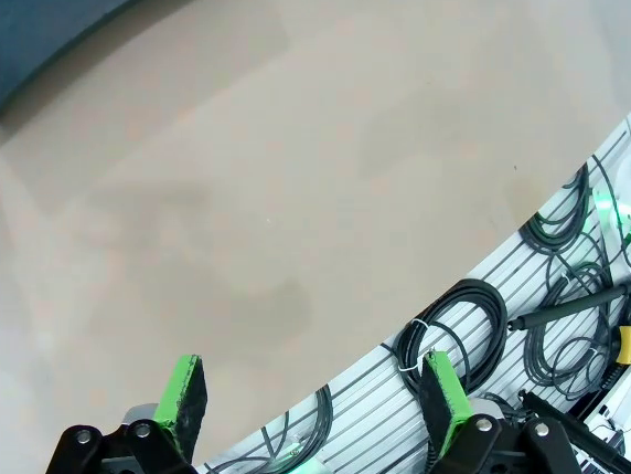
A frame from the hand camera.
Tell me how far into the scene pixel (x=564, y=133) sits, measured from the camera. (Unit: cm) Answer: around 33.8 cm
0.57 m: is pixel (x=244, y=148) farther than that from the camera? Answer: no
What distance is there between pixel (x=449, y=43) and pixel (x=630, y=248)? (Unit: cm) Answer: around 55.6 cm
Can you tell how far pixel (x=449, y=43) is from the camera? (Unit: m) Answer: around 0.291 m
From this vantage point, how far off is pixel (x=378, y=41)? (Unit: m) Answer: around 0.277 m
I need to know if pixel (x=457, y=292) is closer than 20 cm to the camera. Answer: no
